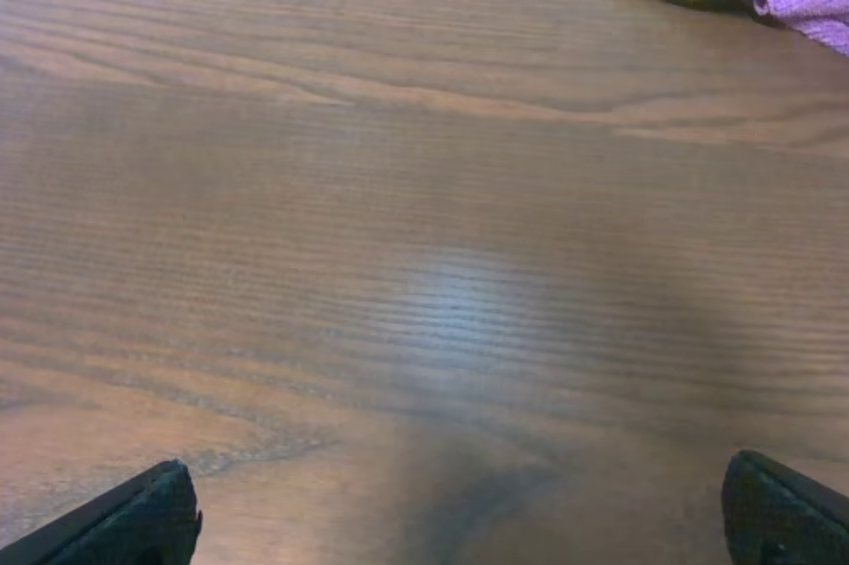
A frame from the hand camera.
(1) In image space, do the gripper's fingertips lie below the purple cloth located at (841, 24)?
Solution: yes
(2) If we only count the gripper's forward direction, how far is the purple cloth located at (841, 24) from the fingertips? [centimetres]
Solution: 29.6 cm
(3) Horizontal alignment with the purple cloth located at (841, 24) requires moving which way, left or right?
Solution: right
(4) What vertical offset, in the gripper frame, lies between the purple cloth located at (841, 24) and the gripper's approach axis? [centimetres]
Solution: up by 8.8 cm
